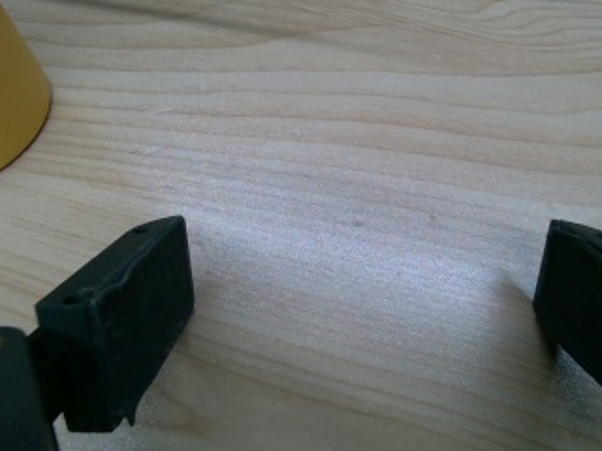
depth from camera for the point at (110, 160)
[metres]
0.123 metres
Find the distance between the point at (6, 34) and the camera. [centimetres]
11.3 centimetres
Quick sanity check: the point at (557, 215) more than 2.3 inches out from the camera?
yes
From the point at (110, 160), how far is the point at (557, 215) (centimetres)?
12.7 centimetres
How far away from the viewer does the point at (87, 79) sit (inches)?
5.4 inches
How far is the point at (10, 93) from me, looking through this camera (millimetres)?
116 millimetres
